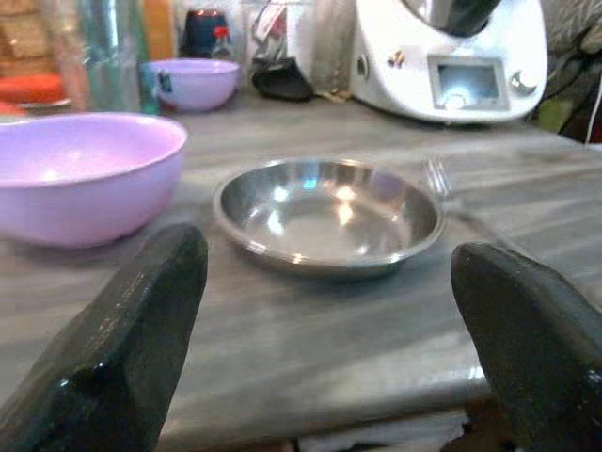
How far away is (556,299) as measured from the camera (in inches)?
2.65

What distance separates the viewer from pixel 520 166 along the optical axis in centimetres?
43.5

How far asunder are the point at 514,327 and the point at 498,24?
0.66 meters

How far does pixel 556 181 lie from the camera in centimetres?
39.9

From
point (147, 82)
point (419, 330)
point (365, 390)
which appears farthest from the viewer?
point (147, 82)

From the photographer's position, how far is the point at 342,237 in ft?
0.90

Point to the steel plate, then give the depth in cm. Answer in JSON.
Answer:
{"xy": [327, 215], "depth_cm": 29.8}

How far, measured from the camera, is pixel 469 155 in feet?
1.51

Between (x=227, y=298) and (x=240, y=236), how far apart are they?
3.7 centimetres

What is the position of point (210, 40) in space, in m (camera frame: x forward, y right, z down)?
(0.637, -0.161, -0.311)

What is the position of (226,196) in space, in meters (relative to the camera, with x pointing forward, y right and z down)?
(0.265, -0.055, -0.019)

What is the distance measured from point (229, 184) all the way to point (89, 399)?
229 mm

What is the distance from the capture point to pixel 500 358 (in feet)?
0.26

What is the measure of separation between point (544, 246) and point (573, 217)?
0.233ft

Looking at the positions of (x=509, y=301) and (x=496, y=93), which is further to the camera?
(x=496, y=93)

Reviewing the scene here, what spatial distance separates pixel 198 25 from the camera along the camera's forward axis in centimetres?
63.3

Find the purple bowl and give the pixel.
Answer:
[80,173]

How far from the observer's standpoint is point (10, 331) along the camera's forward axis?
190 millimetres

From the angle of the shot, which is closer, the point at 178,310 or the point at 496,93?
the point at 178,310
